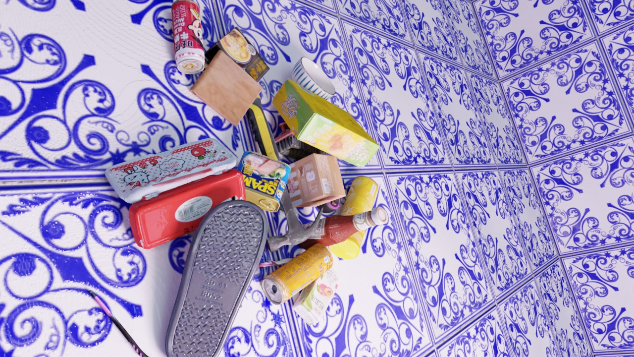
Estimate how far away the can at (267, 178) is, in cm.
85.6
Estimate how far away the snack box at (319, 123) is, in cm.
100.5
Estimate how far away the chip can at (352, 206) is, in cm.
107.4
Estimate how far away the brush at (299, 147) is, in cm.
102.4
